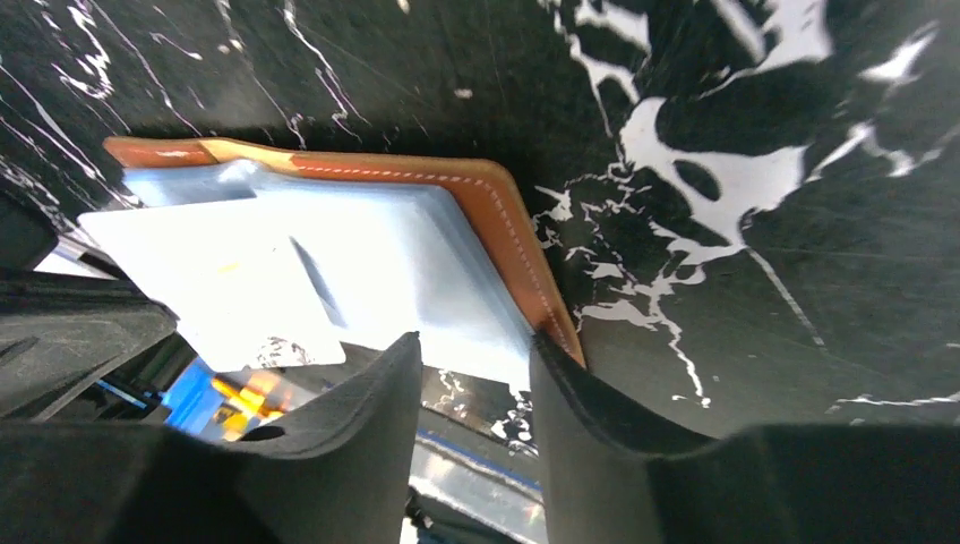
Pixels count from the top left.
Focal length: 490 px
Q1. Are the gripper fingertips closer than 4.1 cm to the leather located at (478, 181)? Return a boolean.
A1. False

